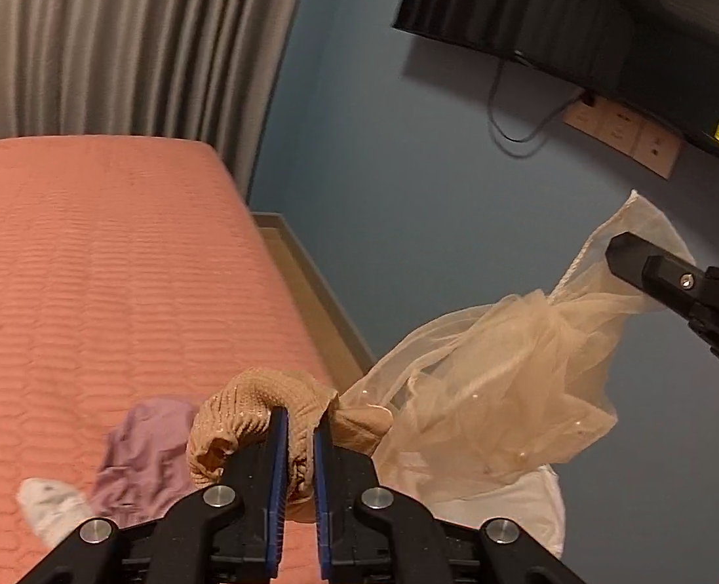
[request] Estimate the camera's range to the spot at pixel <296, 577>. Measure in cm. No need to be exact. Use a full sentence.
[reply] From where the picture was taken, the spot at pixel <296, 577> is about 28 cm away.
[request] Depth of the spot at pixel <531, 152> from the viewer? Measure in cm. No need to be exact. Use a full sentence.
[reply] In camera coordinates, the spot at pixel <531, 152> has a depth of 77 cm.
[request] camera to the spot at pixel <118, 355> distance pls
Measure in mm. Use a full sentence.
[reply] The camera sees the spot at pixel <118, 355> at a depth of 394 mm.
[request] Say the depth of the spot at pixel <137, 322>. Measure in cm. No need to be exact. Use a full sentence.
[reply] The z-distance from the camera to the spot at pixel <137, 322> is 45 cm.
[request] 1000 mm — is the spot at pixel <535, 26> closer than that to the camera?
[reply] yes
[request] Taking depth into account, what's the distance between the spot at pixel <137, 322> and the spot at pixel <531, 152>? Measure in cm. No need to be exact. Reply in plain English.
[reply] Straight-line distance, the spot at pixel <137, 322> to the spot at pixel <531, 152>: 79 cm.
